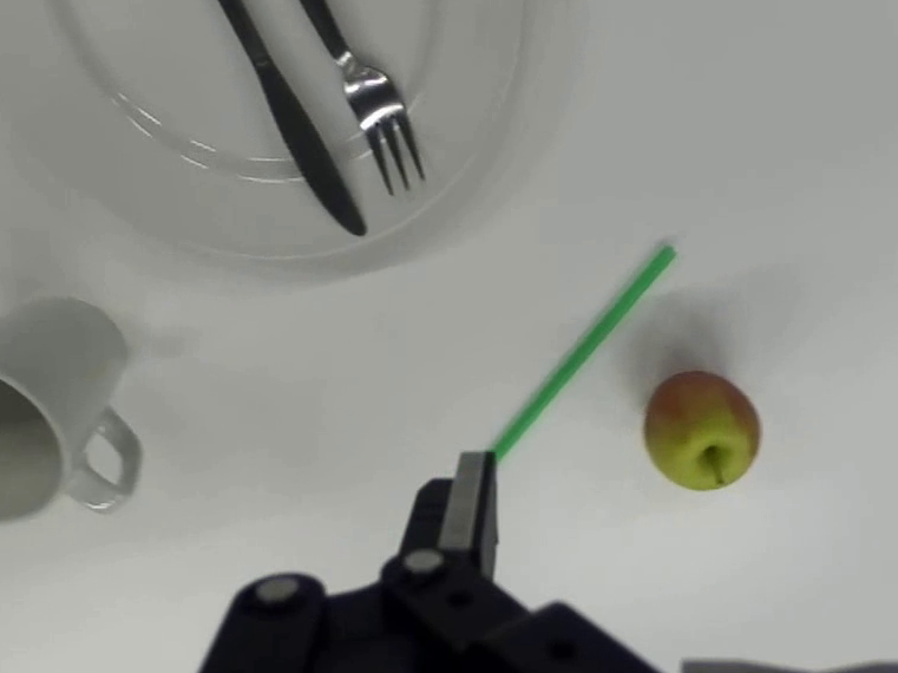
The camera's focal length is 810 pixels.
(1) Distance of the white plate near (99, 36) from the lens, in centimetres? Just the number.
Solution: 37.9
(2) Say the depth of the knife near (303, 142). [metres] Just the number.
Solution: 0.396
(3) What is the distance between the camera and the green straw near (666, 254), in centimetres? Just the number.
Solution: 45.7
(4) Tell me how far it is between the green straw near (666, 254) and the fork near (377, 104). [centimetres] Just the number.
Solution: 17.5
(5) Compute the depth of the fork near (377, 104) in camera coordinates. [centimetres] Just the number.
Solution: 39.3
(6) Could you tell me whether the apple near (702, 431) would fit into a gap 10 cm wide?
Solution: yep
